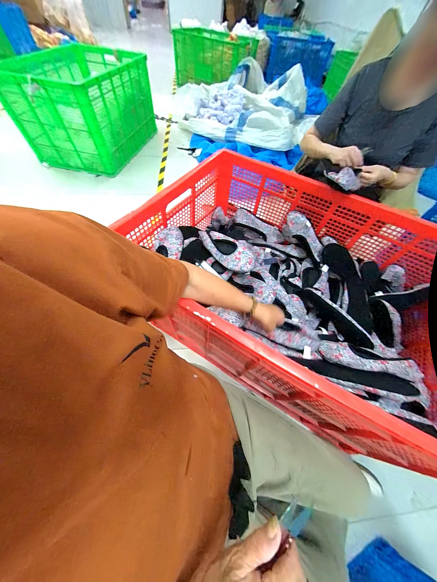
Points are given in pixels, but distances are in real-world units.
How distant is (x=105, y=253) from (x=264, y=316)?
14.42 inches

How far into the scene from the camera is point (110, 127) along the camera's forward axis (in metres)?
1.400

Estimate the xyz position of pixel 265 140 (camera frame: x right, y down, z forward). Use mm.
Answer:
(472, -1513, 1922)

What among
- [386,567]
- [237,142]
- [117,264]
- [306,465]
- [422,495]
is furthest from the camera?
[237,142]

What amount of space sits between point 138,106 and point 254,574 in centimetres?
251.4

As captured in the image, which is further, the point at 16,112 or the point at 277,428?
the point at 16,112

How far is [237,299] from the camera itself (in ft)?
1.417

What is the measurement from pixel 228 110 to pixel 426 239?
238.1 centimetres

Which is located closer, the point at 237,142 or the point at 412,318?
the point at 412,318

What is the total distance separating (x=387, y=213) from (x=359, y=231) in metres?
0.102

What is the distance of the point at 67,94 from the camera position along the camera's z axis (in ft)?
3.851

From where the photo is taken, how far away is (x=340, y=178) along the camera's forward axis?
0.613 m

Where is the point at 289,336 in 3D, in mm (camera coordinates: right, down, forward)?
(202, 130, 547)

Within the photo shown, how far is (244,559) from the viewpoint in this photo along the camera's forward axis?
7.31 inches

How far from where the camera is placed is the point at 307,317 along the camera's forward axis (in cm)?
77.0

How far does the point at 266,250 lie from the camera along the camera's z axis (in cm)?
88.6

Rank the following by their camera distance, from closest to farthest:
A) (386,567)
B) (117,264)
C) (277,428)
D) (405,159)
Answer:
(117,264) → (277,428) → (386,567) → (405,159)

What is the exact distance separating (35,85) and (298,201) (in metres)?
1.687

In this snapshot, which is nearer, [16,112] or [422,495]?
[422,495]

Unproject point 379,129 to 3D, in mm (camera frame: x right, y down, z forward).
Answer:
(743, -748, 885)

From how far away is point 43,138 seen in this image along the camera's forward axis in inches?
53.14

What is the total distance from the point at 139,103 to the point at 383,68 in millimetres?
1775

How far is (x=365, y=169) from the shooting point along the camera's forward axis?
31.23 inches
